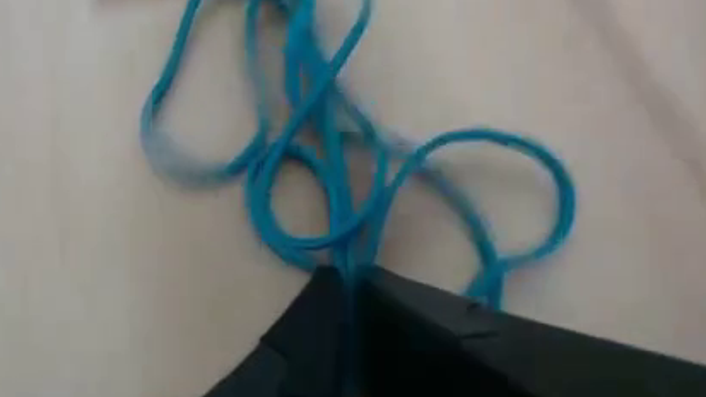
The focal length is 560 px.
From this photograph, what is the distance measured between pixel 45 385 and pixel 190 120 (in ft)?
0.178

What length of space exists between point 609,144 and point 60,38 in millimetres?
113

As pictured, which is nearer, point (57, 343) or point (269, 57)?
point (57, 343)

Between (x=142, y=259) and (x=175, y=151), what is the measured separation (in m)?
0.022

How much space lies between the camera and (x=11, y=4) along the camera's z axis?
0.370ft

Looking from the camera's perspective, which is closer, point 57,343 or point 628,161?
point 57,343

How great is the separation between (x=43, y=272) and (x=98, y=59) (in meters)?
0.046

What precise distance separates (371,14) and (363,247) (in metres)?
0.052

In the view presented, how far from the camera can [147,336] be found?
8.9 cm

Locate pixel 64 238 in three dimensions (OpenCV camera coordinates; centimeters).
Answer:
(-5.2, 0.7, 9.4)

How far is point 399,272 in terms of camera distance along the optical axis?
3.96 inches

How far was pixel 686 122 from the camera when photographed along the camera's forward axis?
0.383ft

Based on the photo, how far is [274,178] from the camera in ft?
0.347

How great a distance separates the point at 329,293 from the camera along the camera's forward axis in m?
0.091

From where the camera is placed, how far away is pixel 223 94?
11.1 cm

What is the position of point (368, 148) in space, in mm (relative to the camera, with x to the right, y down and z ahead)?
(3, -10, 109)

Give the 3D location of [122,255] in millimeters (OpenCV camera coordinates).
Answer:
(-41, 10, 95)

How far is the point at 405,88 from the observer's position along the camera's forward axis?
11.4 centimetres

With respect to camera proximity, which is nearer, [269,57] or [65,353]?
[65,353]

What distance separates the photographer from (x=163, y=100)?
0.109 meters

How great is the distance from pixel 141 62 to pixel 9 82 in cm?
2.7
